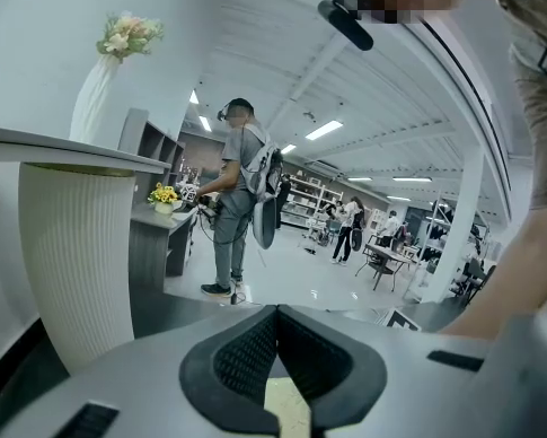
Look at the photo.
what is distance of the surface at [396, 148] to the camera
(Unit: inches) Maybe 131 inches.
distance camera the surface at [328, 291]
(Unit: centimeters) The camera is 217 centimeters from the surface at [328, 291].
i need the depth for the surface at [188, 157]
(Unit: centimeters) 446 centimeters from the camera.
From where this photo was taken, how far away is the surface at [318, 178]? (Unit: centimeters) About 492 centimeters.
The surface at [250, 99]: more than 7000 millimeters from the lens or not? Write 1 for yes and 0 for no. 0
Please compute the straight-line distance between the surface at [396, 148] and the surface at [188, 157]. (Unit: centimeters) I'd say 536 centimeters.
